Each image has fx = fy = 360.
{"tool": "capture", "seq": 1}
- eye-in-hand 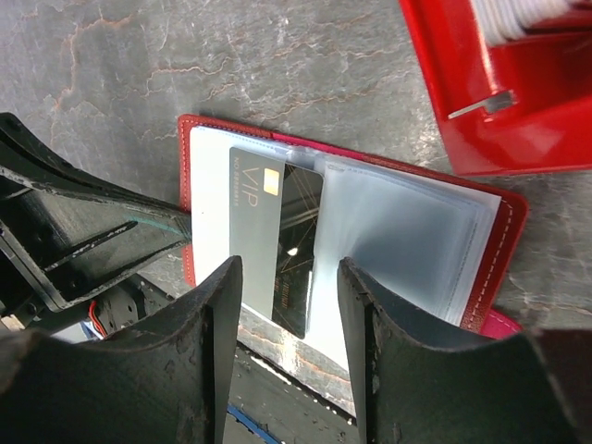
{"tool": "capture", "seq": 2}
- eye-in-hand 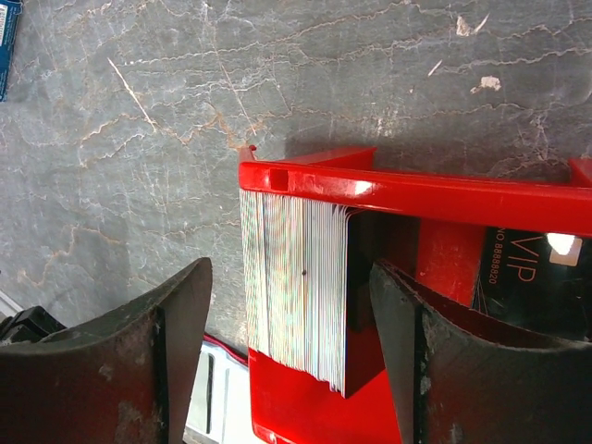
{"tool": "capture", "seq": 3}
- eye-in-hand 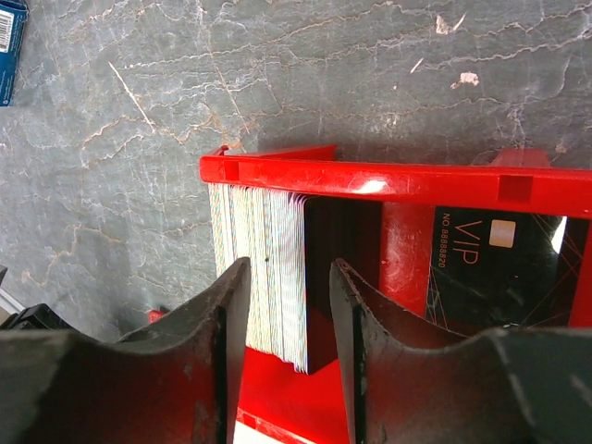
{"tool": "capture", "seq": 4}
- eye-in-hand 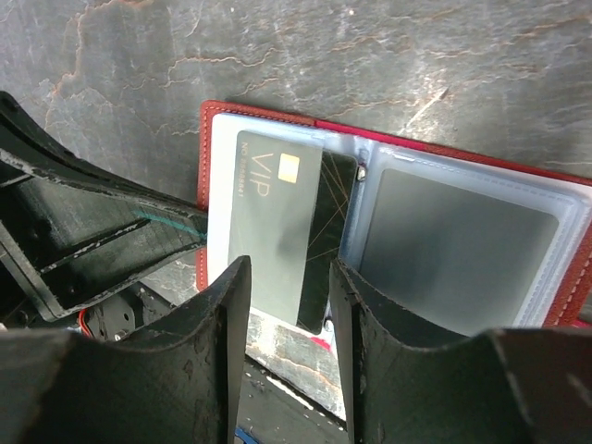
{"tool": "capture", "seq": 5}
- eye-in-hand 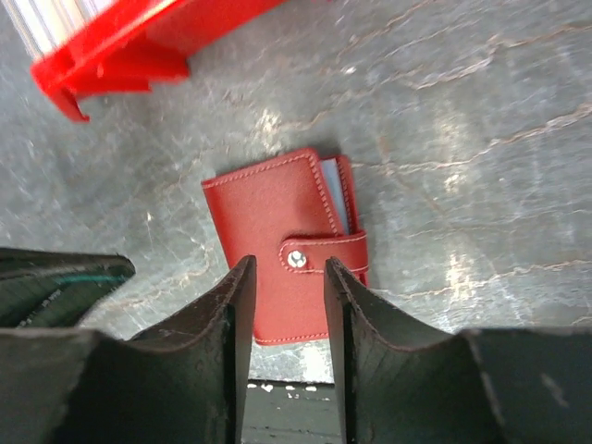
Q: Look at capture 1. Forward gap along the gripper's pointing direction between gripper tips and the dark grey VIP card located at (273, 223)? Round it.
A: Around 1 in forward.
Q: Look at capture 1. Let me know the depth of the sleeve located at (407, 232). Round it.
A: It's about 5 in away.
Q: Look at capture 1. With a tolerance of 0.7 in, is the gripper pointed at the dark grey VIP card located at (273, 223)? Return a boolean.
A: true
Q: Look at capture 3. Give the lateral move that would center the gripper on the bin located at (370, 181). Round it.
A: Estimate: 1 in right.
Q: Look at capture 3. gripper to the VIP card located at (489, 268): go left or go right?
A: I'd say right.
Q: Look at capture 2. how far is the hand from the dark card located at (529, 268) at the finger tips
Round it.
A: The dark card located at (529, 268) is 4 in away.
